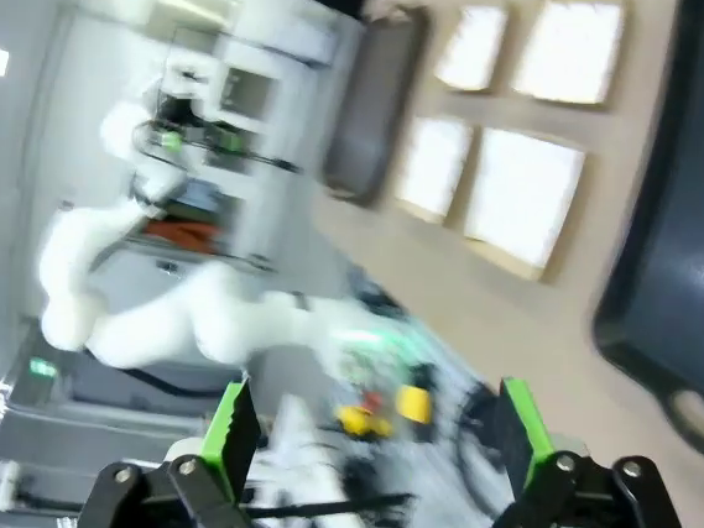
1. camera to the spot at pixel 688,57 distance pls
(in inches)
Somewhere near 11.1 in.
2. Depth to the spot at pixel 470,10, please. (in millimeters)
That's 594 mm.
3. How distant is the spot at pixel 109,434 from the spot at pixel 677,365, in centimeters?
They're about 440.6 cm apart.
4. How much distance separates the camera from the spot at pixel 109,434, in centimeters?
Close to 356.3 cm.
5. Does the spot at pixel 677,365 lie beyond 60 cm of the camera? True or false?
False
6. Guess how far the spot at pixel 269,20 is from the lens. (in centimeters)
361.6 cm.
